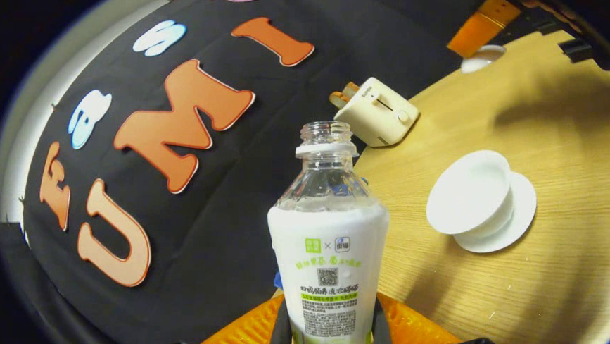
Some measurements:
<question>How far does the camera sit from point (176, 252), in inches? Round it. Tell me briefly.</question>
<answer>Around 22 inches.</answer>
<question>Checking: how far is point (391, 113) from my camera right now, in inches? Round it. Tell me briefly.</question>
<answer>Estimated at 20 inches.</answer>
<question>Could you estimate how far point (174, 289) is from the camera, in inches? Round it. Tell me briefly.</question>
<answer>Somewhere near 20 inches.</answer>
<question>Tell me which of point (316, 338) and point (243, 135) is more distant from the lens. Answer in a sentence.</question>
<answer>Point (243, 135) is the farther one.</answer>
